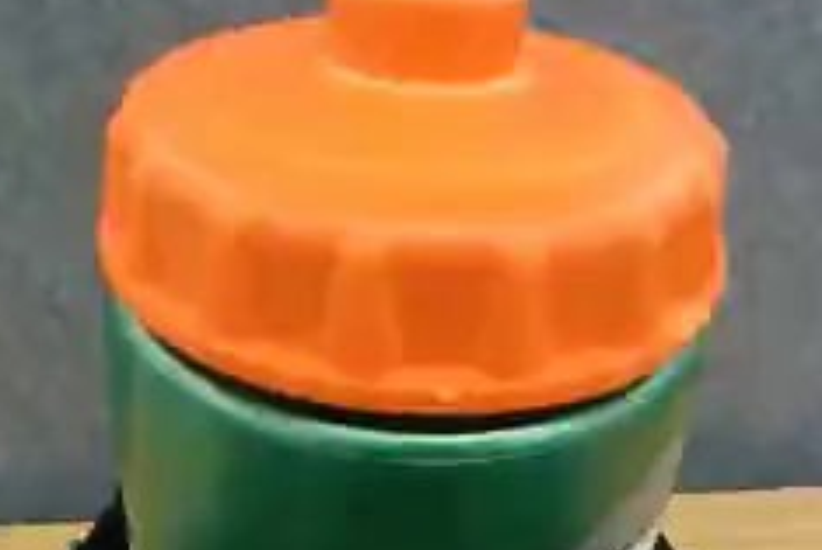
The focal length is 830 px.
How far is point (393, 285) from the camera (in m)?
0.065
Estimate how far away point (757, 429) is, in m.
0.458
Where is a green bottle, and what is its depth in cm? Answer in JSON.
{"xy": [411, 257], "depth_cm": 6.4}
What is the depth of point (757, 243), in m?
0.395
